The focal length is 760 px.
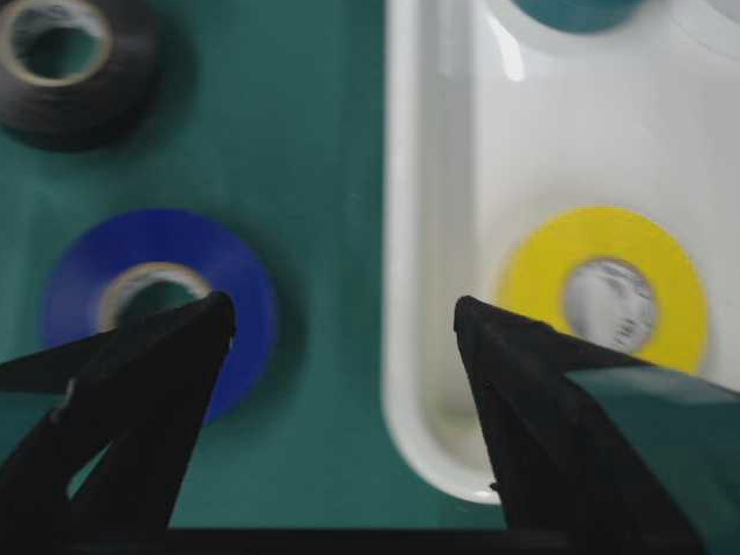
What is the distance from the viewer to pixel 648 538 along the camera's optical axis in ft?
0.257

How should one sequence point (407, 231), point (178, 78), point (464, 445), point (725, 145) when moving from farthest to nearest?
1. point (725, 145)
2. point (178, 78)
3. point (464, 445)
4. point (407, 231)

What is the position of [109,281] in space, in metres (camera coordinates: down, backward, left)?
(0.001, -0.253, 0.087)

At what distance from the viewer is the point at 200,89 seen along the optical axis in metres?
0.290

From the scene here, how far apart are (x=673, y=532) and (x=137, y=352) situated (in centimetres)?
7.3

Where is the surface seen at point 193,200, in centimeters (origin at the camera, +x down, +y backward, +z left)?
(-2.8, -27.9, 6.5)

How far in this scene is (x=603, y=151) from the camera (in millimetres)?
308

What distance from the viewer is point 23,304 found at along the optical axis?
0.855ft

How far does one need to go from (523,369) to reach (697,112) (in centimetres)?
25.0

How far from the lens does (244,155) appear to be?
0.938 feet

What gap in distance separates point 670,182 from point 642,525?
0.845ft

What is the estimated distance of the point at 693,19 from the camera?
0.325 m

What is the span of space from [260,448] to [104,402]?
174 millimetres

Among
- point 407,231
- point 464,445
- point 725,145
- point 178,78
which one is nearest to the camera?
point 407,231

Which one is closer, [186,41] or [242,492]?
[242,492]

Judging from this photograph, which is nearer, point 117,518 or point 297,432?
point 117,518

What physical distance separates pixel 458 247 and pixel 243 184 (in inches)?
3.32

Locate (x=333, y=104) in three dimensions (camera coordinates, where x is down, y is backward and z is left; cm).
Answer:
(-6.7, -29.7, 1.4)

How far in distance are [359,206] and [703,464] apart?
0.218 meters

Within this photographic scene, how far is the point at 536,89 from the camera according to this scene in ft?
1.018

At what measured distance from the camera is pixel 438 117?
0.299 m

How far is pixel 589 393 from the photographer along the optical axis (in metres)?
0.094

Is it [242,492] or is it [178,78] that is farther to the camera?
[178,78]
